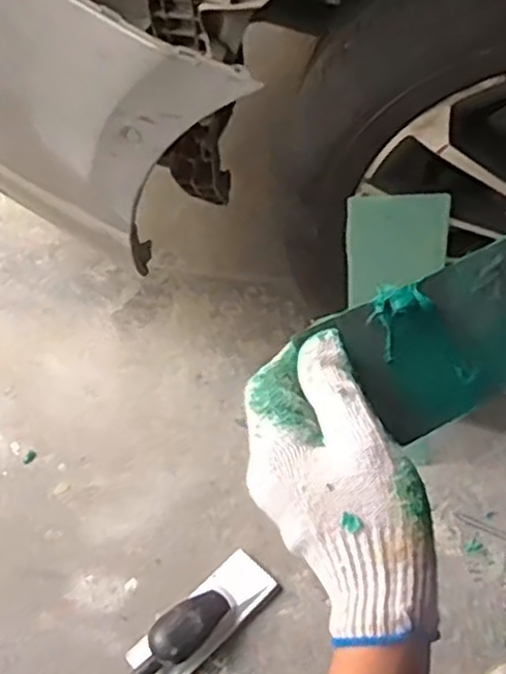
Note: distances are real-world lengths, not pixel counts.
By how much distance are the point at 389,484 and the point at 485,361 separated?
114 millimetres

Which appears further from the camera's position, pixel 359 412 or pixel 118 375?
pixel 118 375

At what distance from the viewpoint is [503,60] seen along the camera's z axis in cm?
64.3

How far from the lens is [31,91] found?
84.9 centimetres

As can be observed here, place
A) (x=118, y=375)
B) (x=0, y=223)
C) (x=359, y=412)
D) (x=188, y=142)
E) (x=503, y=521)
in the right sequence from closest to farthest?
(x=359, y=412) < (x=188, y=142) < (x=503, y=521) < (x=118, y=375) < (x=0, y=223)

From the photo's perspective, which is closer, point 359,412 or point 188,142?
point 359,412

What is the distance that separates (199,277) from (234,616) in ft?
1.955

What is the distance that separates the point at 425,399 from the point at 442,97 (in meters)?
0.409

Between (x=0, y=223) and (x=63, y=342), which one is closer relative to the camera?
(x=63, y=342)

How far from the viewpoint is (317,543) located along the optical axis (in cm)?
32.2

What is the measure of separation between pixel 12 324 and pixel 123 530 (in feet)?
1.480

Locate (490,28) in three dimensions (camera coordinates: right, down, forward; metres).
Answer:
(0.189, -0.243, 0.621)

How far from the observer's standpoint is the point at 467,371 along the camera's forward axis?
0.389 metres

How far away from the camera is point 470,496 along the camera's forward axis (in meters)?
0.997

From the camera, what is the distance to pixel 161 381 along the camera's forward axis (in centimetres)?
117.6

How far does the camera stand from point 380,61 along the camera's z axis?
69.1 centimetres

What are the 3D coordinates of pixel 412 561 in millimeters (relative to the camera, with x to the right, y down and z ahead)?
(67, 95, 306)

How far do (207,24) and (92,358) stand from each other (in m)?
0.618

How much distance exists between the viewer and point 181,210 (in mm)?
1399

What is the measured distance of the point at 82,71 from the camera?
77.8cm

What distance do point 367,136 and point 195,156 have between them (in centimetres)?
22.7

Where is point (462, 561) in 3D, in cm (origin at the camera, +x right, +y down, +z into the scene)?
(27.0, 29.1, 93.7)

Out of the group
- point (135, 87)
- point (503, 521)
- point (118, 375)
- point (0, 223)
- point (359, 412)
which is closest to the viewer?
point (359, 412)
